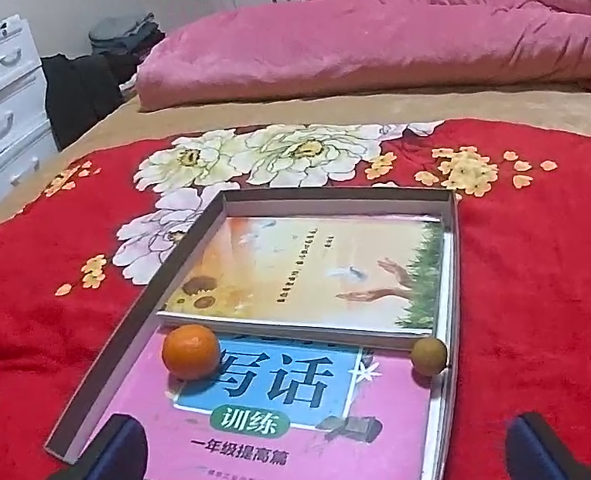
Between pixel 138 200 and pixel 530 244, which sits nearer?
pixel 530 244

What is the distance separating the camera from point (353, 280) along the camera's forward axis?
0.354 m

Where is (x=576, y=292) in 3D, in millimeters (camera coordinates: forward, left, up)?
(296, -201, -34)

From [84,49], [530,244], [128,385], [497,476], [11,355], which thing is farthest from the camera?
[84,49]

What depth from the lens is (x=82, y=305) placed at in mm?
392

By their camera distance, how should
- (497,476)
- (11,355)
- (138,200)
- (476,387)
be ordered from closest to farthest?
1. (497,476)
2. (476,387)
3. (11,355)
4. (138,200)

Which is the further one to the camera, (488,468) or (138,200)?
(138,200)

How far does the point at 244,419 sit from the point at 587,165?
40.2cm

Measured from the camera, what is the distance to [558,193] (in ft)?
1.268

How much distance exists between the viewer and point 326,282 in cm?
35.7

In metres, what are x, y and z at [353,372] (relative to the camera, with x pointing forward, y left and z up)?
(0.292, -0.036, -0.084)

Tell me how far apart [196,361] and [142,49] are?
7.124ft

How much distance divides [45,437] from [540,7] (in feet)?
3.928

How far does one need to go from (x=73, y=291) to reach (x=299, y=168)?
0.275 m

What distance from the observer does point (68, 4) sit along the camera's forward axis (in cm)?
197.9

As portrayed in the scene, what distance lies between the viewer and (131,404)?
0.299 metres

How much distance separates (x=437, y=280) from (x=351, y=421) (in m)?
0.129

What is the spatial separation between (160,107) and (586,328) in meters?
0.839

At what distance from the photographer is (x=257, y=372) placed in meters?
0.306

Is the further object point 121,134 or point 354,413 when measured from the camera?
point 121,134

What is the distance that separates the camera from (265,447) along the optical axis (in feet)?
0.841

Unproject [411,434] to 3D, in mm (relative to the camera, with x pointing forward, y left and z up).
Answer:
(247, -65, -109)

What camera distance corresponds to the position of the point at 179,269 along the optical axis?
0.399 metres
